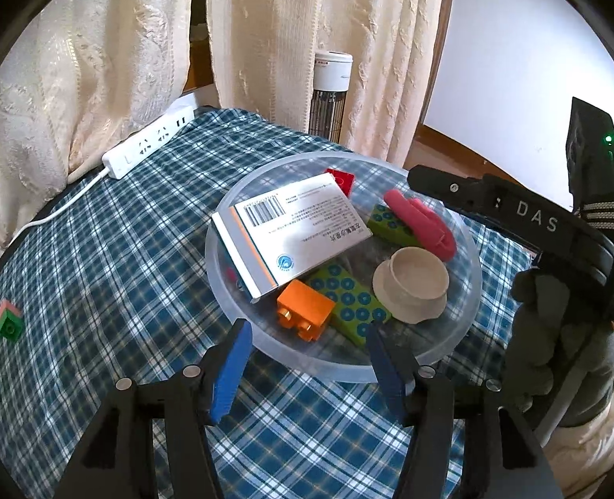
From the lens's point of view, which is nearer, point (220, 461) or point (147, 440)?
point (147, 440)

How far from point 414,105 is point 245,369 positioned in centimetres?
140.5

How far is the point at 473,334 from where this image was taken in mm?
162

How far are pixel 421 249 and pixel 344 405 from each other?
0.433 feet

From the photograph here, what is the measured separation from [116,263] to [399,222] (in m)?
0.28

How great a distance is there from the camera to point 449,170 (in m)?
1.79

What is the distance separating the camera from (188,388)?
0.06 meters

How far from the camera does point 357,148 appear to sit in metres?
1.07

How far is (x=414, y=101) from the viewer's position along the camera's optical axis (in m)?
1.04

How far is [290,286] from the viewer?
15.1cm

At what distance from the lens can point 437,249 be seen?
0.589 feet

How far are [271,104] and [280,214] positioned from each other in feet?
1.42

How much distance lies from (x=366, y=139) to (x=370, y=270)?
105.9 cm

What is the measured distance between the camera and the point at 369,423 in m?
0.12

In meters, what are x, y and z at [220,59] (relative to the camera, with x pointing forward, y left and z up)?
(0.362, 0.176, 0.392)

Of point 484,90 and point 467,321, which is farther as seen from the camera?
point 484,90

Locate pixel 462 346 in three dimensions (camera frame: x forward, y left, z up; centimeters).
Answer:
(15.7, -12.6, -7.7)

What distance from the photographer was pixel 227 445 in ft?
0.36

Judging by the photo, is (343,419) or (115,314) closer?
(343,419)

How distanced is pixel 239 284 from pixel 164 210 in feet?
0.51

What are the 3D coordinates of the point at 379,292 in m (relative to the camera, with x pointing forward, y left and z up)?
(0.177, -0.055, -0.032)

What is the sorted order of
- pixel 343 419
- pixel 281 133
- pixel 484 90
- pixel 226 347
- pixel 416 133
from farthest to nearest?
pixel 416 133, pixel 484 90, pixel 281 133, pixel 343 419, pixel 226 347

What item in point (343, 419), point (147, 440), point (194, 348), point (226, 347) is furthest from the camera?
point (194, 348)
